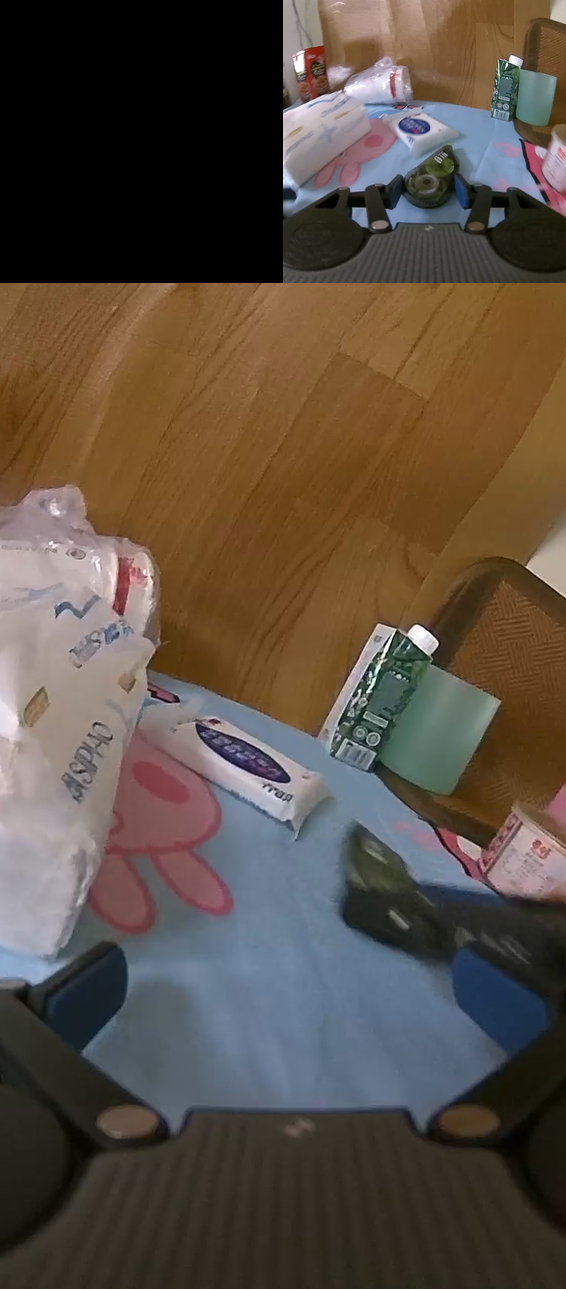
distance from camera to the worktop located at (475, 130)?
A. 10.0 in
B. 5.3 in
A
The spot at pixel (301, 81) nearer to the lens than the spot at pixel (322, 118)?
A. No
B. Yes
A
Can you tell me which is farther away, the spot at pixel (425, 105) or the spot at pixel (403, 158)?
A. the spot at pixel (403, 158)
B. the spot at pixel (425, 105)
B
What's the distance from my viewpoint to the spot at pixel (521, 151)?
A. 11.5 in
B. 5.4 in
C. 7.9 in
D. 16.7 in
C
